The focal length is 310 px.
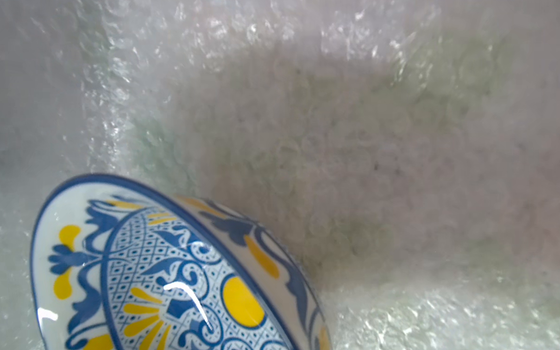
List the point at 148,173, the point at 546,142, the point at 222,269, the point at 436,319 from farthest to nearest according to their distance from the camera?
the point at 148,173 → the point at 222,269 → the point at 436,319 → the point at 546,142

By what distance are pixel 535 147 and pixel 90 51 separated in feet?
0.60

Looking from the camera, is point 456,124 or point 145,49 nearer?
point 456,124

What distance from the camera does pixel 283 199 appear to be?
0.431 feet

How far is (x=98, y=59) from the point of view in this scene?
0.514ft

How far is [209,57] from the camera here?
13.2cm

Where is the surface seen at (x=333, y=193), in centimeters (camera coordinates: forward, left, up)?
(12.1, -2.2, -0.7)

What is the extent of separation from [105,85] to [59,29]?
31mm

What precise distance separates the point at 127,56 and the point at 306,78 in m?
0.08

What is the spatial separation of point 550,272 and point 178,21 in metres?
0.16

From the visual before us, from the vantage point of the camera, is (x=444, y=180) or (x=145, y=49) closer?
(x=444, y=180)

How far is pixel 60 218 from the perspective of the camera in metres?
0.12

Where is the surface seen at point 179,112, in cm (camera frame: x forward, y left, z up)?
(14.4, 4.1, 2.4)

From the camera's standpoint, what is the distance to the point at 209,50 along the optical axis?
131 millimetres

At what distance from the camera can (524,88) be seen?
0.09 m

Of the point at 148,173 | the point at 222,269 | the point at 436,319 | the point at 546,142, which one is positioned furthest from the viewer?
the point at 148,173

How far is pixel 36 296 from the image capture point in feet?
0.43

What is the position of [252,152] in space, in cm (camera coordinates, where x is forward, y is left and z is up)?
(13.3, 1.0, 0.8)

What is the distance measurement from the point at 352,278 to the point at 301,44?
87mm

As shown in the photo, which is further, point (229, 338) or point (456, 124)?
point (229, 338)

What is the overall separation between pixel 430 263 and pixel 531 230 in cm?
3.5

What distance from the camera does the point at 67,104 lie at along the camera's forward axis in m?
0.17

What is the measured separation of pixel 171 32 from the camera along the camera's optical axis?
13.7 centimetres
